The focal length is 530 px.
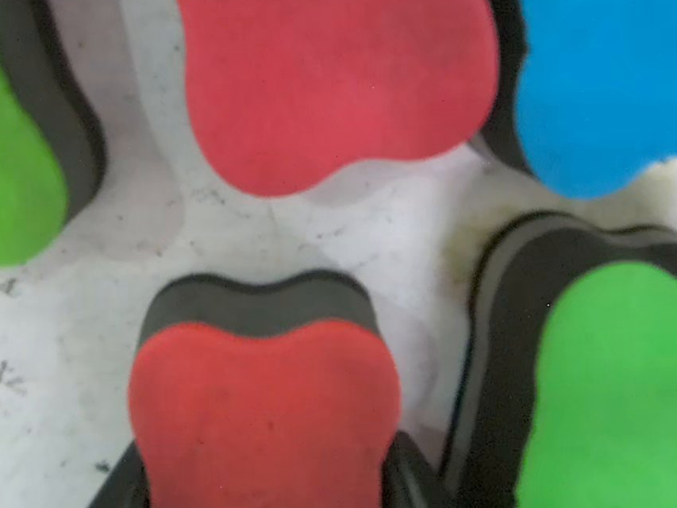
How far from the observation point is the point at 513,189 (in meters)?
0.09

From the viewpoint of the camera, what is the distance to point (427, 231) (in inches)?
3.61

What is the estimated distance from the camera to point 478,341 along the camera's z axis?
0.311 ft

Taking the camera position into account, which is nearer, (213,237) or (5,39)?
(5,39)

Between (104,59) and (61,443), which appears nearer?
(104,59)

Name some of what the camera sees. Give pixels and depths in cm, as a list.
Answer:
- red eraser [262,422]: 7.6 cm

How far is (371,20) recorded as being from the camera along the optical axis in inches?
2.37

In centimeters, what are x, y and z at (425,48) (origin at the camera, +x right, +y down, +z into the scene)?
(1.0, -2.3, 6.2)

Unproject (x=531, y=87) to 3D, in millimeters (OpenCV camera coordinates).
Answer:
(23, -19, 66)

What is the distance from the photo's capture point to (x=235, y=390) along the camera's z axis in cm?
7.4

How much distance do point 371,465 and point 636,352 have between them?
0.04 metres

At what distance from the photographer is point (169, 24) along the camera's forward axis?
0.07 meters

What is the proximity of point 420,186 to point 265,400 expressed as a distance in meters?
0.04

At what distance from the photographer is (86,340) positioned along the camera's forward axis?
0.09m

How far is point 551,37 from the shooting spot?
6.4cm
